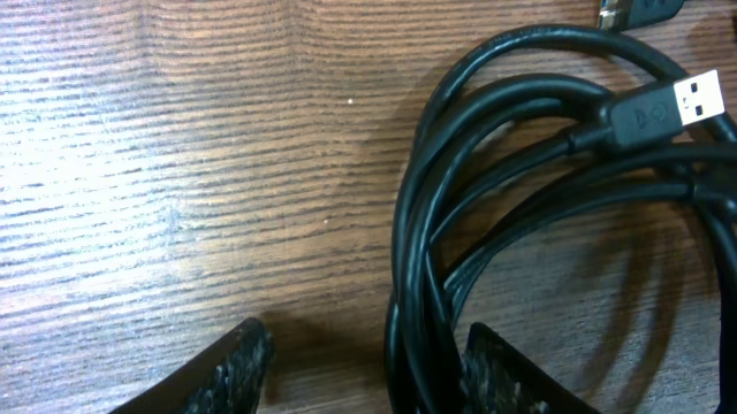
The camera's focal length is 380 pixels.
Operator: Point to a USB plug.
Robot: (675, 106)
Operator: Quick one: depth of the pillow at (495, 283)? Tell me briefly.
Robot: This image doesn't seem to have a pillow in it.
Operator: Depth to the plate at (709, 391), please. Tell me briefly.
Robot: I can't tell, because I don't see any plate.
